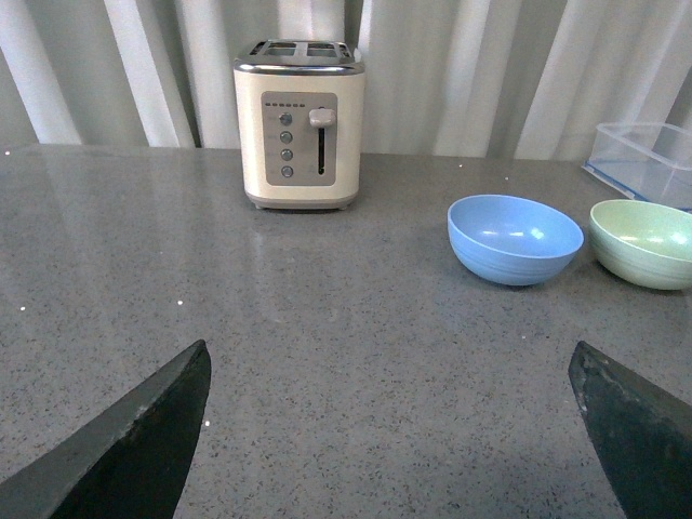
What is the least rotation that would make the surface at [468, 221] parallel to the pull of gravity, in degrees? 27°
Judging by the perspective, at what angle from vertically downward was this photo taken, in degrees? 58°
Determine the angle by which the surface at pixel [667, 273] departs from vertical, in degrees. 16°
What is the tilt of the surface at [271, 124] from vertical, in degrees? 1°
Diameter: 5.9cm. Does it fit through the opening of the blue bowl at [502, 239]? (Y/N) Y
